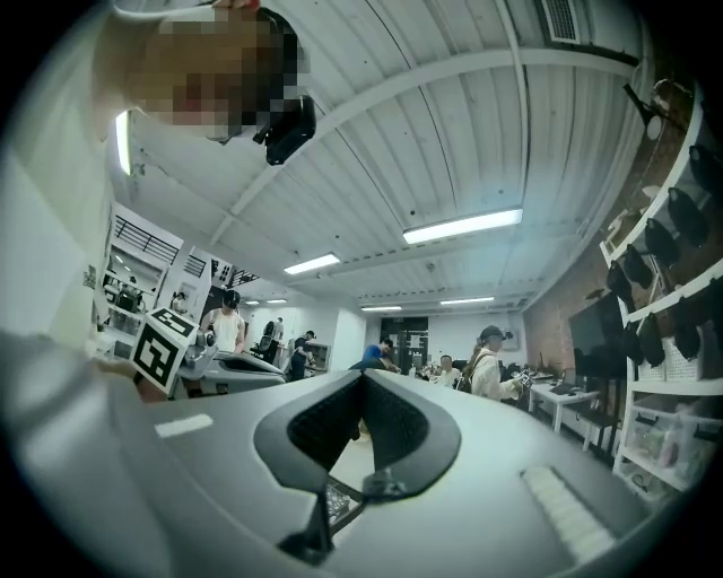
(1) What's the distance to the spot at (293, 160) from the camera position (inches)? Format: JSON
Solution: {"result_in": 53.0}
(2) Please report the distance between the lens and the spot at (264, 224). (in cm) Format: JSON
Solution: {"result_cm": 225.4}
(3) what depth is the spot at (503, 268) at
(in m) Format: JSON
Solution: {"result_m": 2.607}
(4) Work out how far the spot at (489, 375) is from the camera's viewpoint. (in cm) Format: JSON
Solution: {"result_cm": 101.2}
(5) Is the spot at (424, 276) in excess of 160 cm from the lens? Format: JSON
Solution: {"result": true}
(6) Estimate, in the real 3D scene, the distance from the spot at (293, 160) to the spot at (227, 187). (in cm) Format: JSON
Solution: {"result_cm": 101.6}
